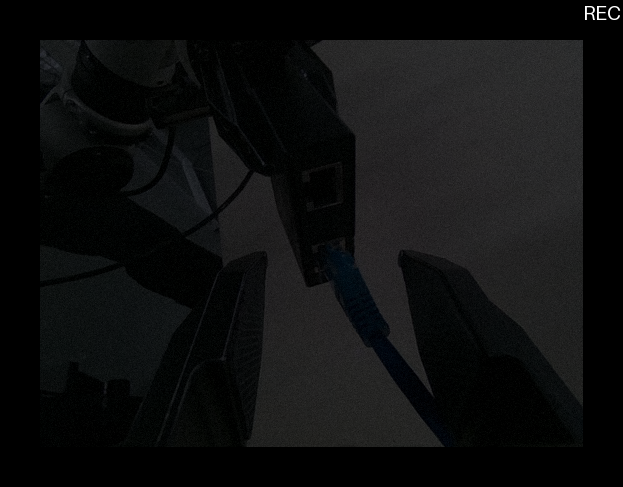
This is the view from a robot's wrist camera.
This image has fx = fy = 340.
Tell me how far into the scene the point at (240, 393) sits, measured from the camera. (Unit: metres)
0.064
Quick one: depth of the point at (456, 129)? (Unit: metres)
0.288
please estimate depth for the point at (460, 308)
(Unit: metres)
0.065
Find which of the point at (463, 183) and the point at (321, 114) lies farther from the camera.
point at (463, 183)
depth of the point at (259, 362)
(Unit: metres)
0.086
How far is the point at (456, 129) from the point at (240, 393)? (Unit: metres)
0.295
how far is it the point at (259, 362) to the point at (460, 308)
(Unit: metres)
0.050
